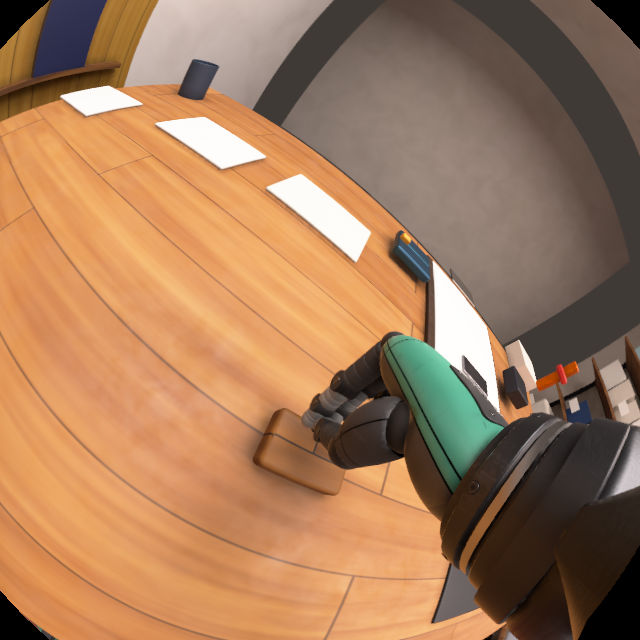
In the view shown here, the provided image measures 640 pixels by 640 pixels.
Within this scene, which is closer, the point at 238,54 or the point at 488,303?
the point at 238,54

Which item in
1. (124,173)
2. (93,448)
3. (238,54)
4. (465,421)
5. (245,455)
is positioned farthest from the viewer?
(238,54)

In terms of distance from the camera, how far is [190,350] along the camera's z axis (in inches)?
8.52

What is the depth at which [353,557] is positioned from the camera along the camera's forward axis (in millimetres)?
188

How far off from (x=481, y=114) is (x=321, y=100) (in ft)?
6.881

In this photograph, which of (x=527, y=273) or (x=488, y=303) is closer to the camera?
(x=527, y=273)

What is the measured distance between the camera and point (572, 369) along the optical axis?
0.456m

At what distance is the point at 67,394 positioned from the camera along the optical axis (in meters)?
0.126

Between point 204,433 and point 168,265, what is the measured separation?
18.0 centimetres

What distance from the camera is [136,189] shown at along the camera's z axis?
25.3 centimetres

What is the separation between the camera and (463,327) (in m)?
0.613

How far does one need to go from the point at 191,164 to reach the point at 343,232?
31.8cm

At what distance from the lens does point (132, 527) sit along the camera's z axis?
10.8 cm

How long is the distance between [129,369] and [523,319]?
4.941 meters

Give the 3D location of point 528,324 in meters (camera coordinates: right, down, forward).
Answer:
(3.713, 0.080, 3.424)

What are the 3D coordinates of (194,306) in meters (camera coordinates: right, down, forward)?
(-0.130, -0.014, 0.240)

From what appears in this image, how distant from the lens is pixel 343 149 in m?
2.901

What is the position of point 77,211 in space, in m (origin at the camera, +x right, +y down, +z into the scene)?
(-0.297, -0.133, 0.186)

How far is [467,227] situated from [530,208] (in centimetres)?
103.9

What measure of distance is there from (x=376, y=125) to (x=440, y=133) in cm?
83.4

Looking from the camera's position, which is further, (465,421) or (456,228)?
(456,228)

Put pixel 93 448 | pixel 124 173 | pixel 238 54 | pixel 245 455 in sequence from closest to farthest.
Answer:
pixel 93 448, pixel 245 455, pixel 124 173, pixel 238 54

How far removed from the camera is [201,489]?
6.30 inches
